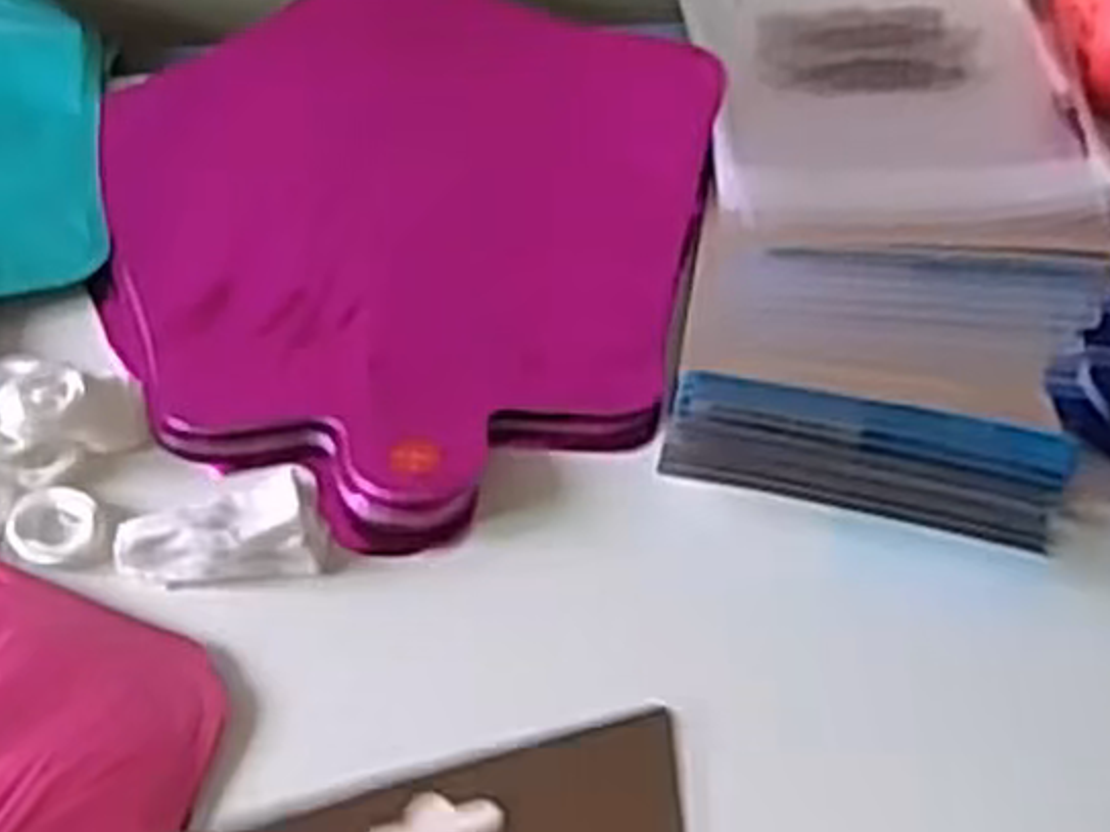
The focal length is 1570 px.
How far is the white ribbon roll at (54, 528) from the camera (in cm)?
48.1
